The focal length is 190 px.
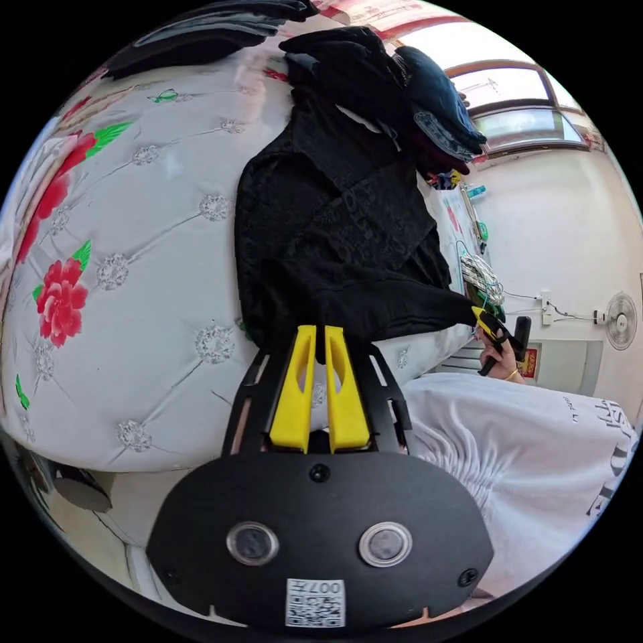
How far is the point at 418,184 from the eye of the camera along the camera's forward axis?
0.487 metres

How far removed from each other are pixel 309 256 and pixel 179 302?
6.01 inches

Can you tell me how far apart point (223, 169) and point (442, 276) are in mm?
550

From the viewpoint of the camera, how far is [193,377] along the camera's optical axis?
141 mm

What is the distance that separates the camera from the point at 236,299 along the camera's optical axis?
6.74 inches

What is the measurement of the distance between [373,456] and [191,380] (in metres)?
0.161

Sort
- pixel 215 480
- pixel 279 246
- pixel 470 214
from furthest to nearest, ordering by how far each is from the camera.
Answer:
pixel 470 214 > pixel 279 246 > pixel 215 480

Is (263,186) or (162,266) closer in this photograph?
(162,266)

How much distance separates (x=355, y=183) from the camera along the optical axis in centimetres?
27.2

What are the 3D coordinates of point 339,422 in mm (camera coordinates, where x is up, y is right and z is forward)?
(-37, 6, 67)

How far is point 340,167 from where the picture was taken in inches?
9.94

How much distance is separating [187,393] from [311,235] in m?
0.223

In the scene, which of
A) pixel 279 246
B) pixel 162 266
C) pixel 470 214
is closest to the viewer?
pixel 162 266

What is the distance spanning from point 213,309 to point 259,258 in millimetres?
70

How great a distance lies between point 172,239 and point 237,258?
70mm

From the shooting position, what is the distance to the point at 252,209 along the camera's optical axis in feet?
0.576

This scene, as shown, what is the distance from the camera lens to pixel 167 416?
12.1 cm

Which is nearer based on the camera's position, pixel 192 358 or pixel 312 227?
pixel 192 358

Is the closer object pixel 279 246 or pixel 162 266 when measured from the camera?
pixel 162 266

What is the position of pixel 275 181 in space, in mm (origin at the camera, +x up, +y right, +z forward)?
(181, -61, 191)

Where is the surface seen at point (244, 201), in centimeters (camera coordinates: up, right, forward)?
(13.2, -8.4, 16.3)

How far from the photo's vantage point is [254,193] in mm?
169

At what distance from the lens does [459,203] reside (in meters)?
1.005
